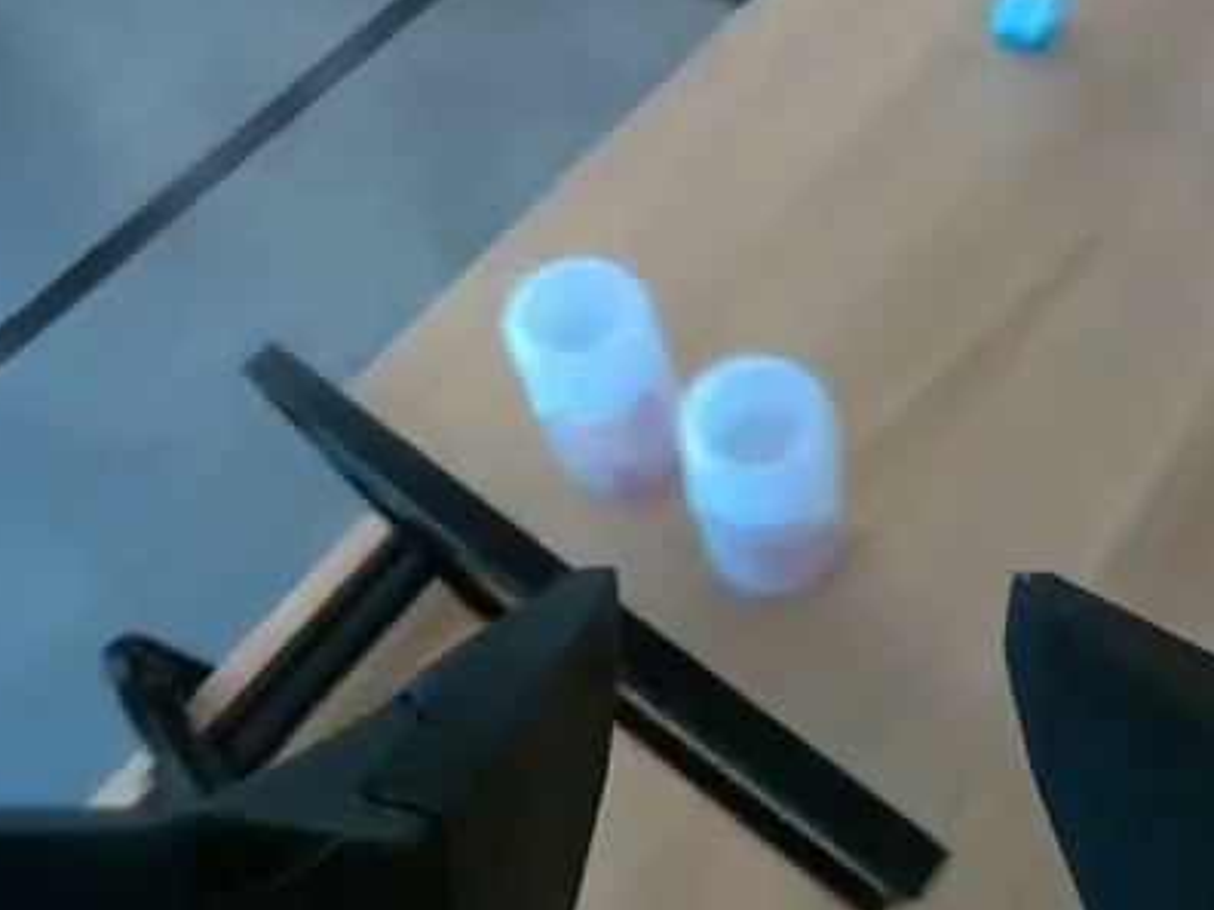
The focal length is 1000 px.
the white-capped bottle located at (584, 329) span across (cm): 3.2
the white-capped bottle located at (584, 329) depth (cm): 21.8
